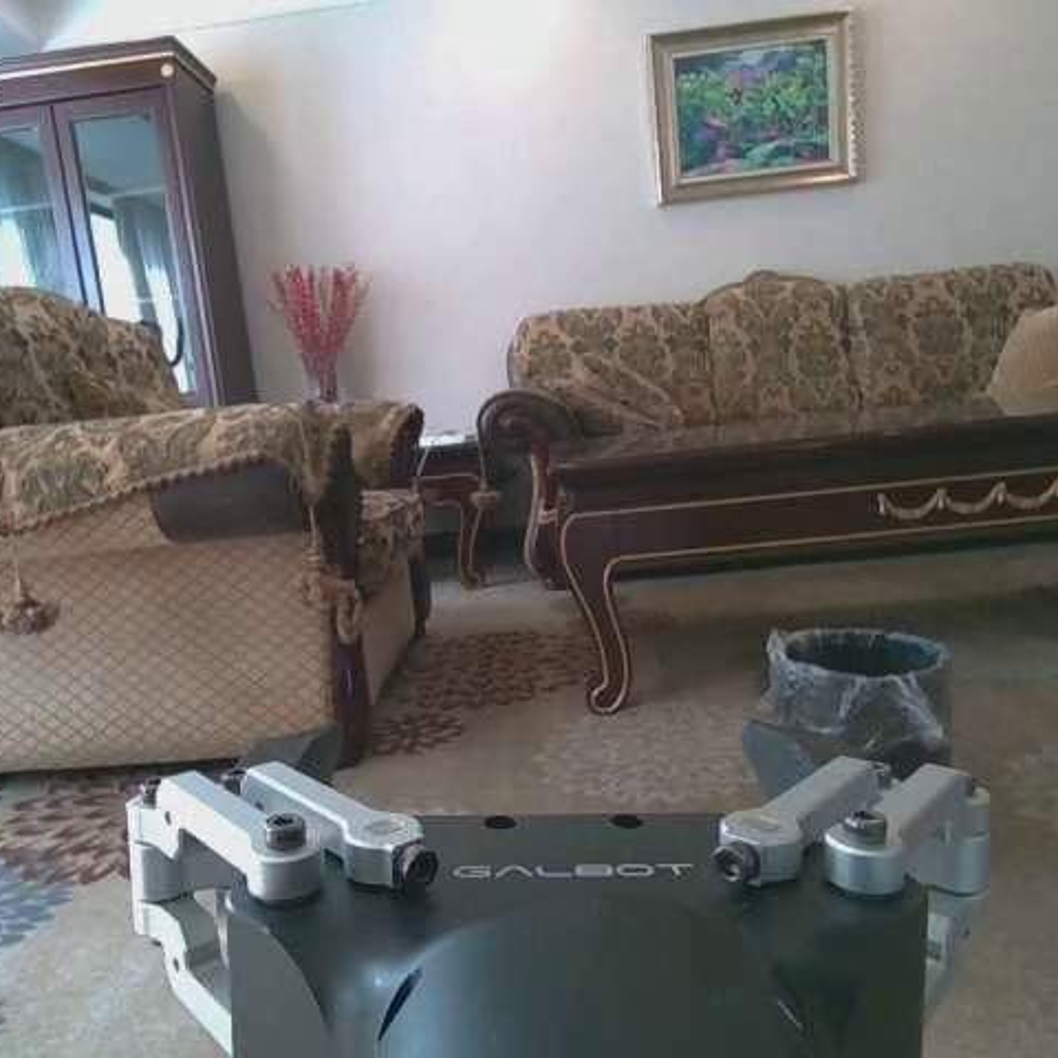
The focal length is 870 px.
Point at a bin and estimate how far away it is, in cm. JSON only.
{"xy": [858, 688], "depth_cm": 103.0}
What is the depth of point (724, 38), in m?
3.359
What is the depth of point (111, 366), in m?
1.986
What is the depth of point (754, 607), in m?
2.365
